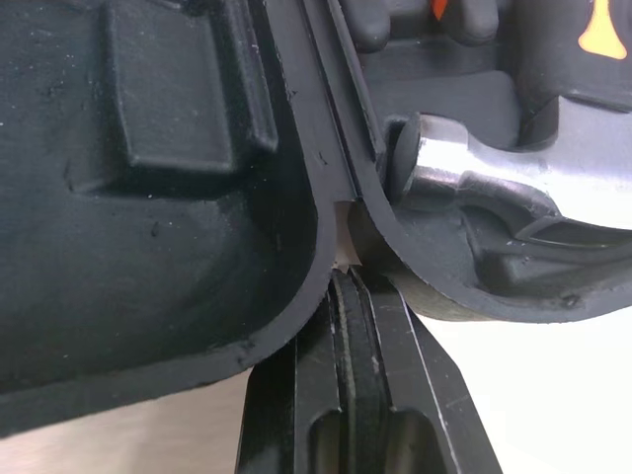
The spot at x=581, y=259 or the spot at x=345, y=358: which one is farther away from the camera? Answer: As for the spot at x=581, y=259 and the spot at x=345, y=358, the farther away is the spot at x=581, y=259.
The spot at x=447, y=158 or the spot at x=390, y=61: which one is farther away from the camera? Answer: As for the spot at x=447, y=158 and the spot at x=390, y=61, the farther away is the spot at x=390, y=61.
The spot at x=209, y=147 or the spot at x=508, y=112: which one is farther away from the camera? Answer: As for the spot at x=209, y=147 and the spot at x=508, y=112, the farther away is the spot at x=508, y=112.
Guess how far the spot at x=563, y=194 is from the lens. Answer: The estimated depth of the spot at x=563, y=194 from the camera is 92 millimetres.
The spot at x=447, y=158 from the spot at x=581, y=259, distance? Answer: The distance separating the spot at x=447, y=158 and the spot at x=581, y=259 is roughly 45 millimetres.
